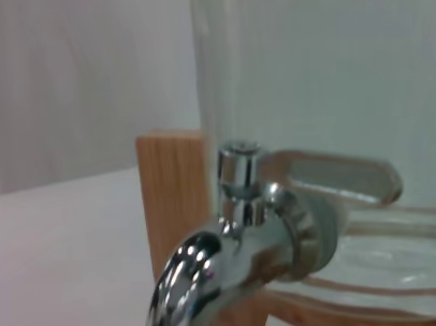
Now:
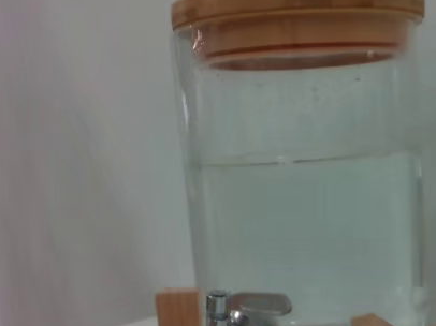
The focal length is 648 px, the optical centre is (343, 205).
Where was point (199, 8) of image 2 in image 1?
out of view
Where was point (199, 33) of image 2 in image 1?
out of view
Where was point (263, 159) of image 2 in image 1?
out of view
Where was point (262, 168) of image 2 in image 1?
out of view
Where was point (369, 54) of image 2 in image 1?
out of view
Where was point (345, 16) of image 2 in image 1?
out of view
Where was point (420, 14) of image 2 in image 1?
out of view
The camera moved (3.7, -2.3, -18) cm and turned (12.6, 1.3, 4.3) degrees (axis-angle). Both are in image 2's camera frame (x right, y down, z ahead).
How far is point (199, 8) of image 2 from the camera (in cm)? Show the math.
In image 1: out of view, so can't triangulate
Depth ≈ 35.0 cm
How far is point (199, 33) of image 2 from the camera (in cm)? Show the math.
In image 1: out of view, so can't triangulate
Depth ≈ 36.1 cm
